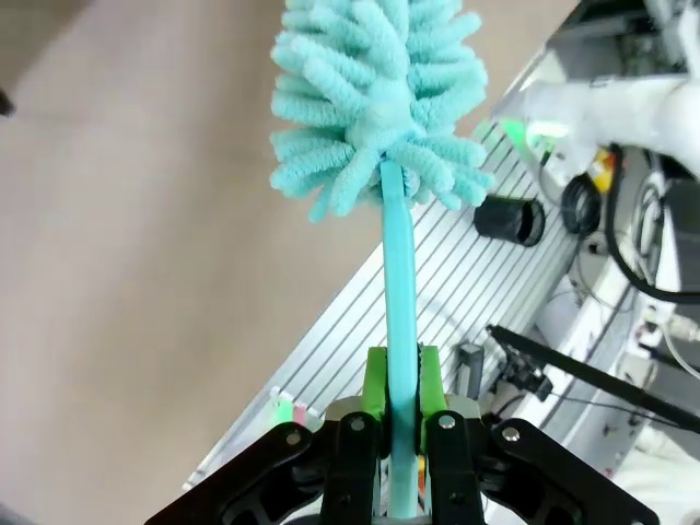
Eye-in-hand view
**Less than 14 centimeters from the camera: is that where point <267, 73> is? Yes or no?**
No

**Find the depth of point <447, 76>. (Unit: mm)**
132

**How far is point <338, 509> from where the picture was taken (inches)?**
2.9

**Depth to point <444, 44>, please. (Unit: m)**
0.130

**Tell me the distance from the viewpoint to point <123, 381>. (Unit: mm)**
337

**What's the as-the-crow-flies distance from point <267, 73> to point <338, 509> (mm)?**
359

